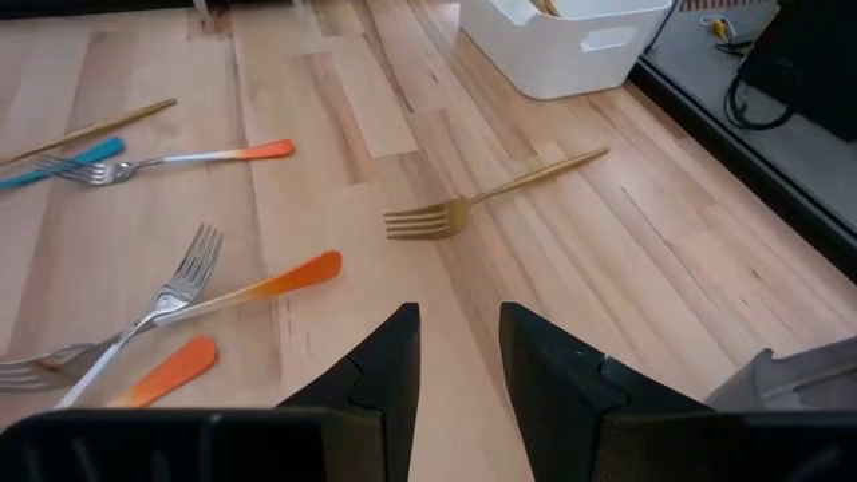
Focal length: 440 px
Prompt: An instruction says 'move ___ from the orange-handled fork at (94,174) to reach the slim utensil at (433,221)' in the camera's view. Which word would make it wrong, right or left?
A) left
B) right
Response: A)

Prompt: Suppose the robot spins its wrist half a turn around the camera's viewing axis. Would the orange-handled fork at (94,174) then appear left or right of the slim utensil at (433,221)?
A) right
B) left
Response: A)

